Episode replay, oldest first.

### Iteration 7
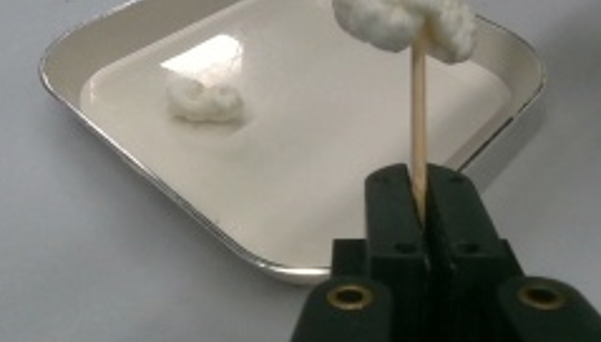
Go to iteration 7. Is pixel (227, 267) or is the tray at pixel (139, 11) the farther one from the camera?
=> tray at pixel (139, 11)

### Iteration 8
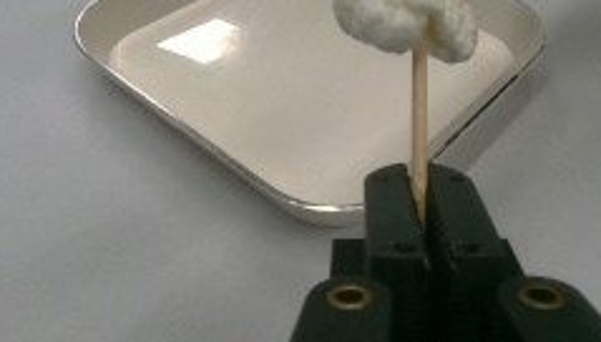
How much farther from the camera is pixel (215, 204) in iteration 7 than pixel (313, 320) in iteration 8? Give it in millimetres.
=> 117
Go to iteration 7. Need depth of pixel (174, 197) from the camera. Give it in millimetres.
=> 165

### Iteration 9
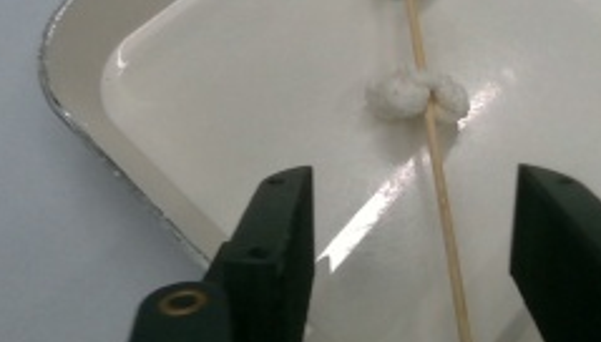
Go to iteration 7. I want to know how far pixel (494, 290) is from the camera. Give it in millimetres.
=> 70
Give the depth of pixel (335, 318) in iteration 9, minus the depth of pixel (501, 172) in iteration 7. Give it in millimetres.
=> -68
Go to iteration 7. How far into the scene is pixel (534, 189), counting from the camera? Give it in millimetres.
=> 190
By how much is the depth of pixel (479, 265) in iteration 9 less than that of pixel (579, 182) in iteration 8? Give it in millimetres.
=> 61
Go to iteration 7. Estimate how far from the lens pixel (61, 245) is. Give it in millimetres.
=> 175
